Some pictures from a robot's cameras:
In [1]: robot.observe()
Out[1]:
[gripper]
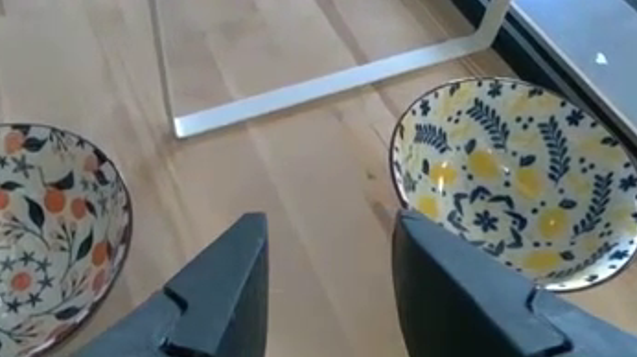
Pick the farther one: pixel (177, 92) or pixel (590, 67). pixel (590, 67)
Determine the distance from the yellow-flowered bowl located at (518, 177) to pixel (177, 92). 208mm
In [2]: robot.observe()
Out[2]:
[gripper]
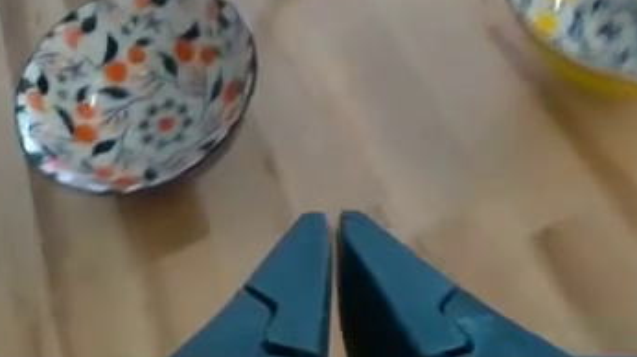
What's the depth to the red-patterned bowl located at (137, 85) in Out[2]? 325mm
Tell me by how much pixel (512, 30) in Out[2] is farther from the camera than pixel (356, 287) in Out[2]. 243mm
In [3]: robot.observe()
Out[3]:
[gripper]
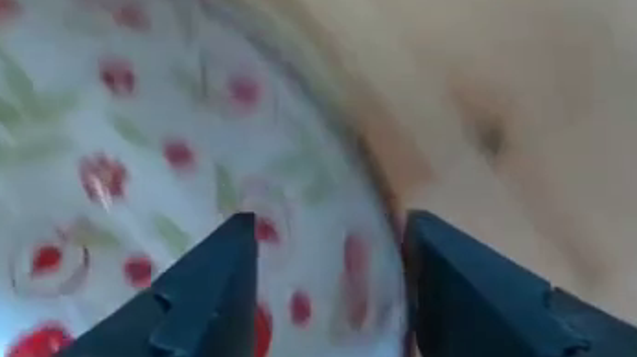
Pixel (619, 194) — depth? 137mm
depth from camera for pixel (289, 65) 139mm
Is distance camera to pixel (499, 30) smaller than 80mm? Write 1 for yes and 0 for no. 0
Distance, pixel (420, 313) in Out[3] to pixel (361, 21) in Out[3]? 65mm
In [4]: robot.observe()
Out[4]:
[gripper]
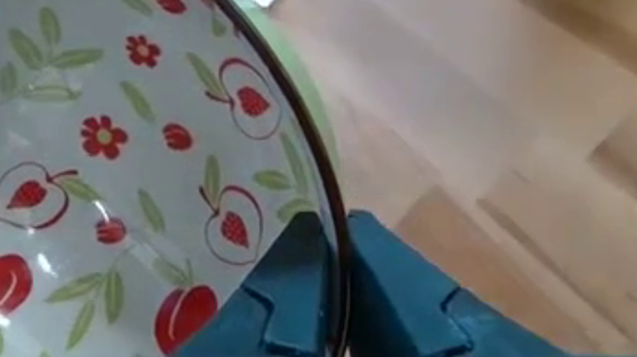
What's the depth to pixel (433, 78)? 311mm
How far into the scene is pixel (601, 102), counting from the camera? 276mm
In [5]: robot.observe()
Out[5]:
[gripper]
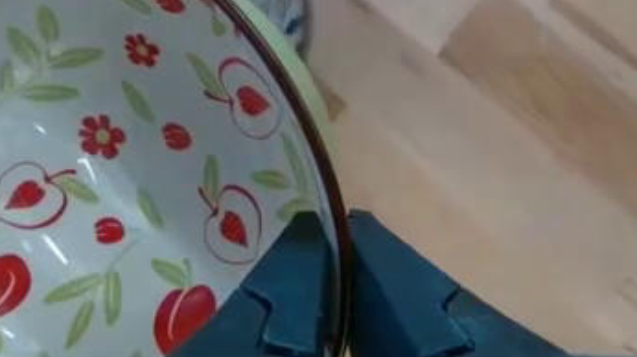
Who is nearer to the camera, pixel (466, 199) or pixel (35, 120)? pixel (35, 120)
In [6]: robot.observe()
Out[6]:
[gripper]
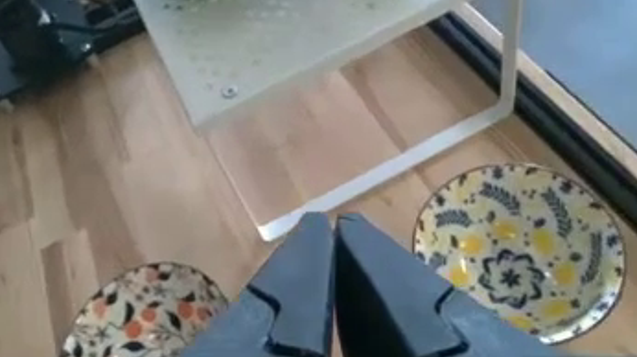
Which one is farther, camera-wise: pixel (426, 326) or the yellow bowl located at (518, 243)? the yellow bowl located at (518, 243)
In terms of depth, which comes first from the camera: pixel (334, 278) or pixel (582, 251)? pixel (334, 278)
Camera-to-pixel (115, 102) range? 596mm
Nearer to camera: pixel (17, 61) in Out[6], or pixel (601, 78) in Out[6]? pixel (17, 61) in Out[6]
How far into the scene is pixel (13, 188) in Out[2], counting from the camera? 324mm
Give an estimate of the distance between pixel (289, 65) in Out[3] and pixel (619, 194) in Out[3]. 79mm
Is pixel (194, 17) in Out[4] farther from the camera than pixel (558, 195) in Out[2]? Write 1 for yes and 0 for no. 0
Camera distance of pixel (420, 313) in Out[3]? 98mm
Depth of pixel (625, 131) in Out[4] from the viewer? 271mm
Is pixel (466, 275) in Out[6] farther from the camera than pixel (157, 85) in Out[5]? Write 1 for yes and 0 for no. 1
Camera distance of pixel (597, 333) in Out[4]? 265mm
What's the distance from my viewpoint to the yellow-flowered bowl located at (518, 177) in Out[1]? 335mm
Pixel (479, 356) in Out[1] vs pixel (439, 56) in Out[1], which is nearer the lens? pixel (479, 356) in Out[1]
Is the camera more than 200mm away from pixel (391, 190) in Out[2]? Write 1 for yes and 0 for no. 1
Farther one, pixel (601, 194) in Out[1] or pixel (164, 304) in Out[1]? pixel (601, 194) in Out[1]
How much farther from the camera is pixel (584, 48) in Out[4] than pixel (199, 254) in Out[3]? 197mm
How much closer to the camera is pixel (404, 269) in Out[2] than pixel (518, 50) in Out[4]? 212mm
